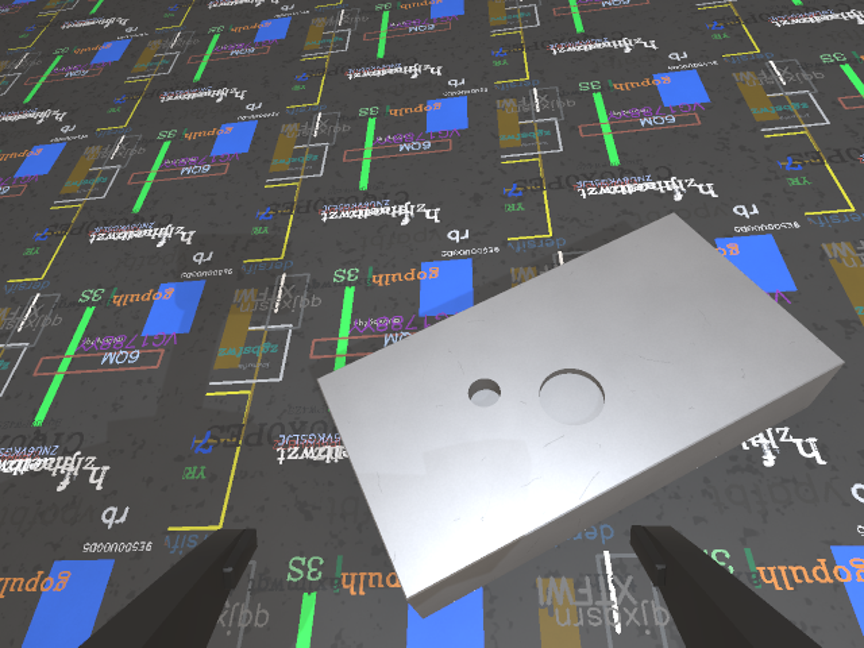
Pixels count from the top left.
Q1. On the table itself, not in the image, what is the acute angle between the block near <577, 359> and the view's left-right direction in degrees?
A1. 25°

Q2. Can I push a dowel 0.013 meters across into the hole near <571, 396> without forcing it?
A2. Yes

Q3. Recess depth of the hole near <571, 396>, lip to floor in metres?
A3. 0.004 meters

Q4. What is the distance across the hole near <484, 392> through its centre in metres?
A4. 0.013 meters

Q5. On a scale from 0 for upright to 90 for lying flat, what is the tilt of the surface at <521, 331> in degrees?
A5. 90°

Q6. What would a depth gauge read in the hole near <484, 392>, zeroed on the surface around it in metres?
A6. 0.009 meters

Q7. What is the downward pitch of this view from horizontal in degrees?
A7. 53°

